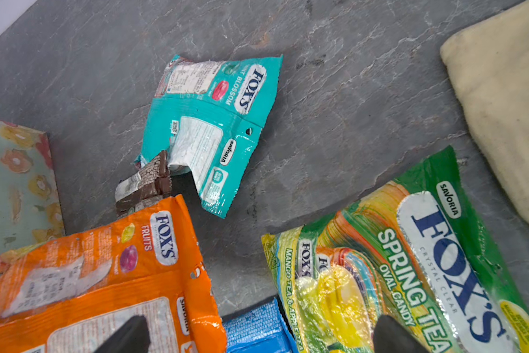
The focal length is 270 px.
If the teal packet at (213, 101) were spun around to face directly away from the green packet at (402, 257), which side of the picture would it be facing, right or left?
a: left
b: right
a
In a left-right flipped copy of this picture, which side would the green packet at (402, 257) be on relative to the teal packet at (213, 101), right or left?
a: right
b: left
b
